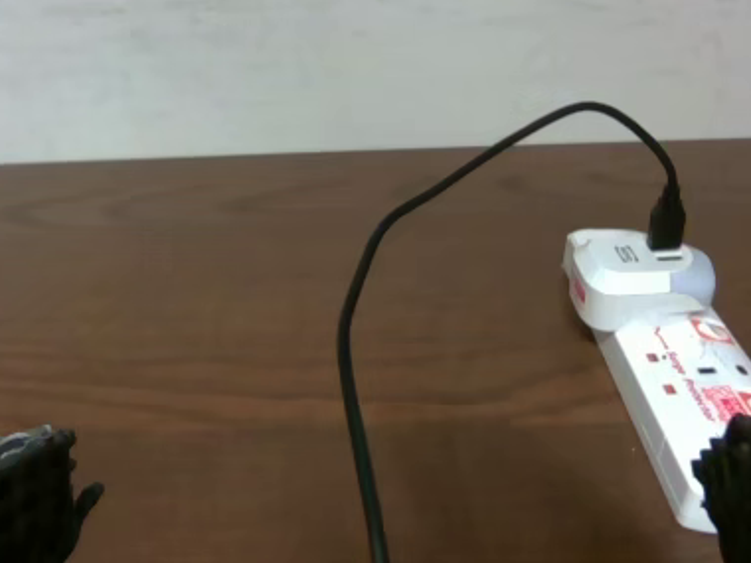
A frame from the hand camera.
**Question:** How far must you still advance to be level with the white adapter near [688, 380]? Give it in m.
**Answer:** 0.174 m

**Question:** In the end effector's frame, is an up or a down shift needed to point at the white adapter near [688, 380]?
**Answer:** Down

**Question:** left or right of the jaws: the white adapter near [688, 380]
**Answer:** Right

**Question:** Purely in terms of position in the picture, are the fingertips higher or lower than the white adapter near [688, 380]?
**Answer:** Lower

